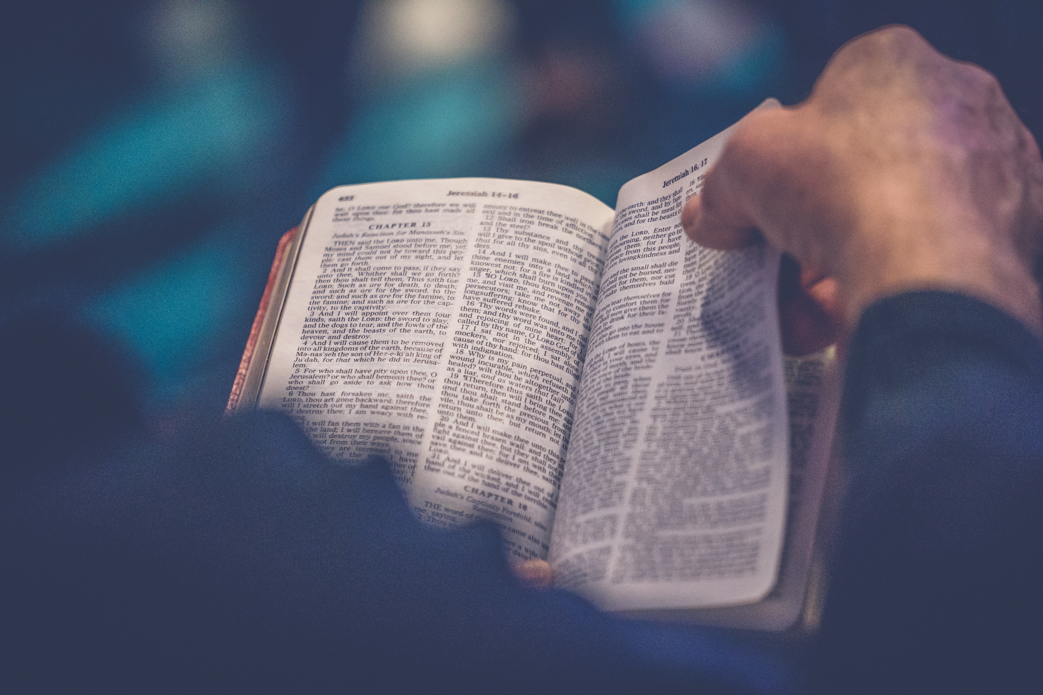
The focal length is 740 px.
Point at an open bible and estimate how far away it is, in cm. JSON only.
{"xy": [562, 381], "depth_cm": 26.6}
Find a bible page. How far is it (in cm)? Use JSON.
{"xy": [676, 415], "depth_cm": 22.5}
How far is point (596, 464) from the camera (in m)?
0.235
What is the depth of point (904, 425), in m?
0.176
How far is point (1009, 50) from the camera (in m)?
0.295
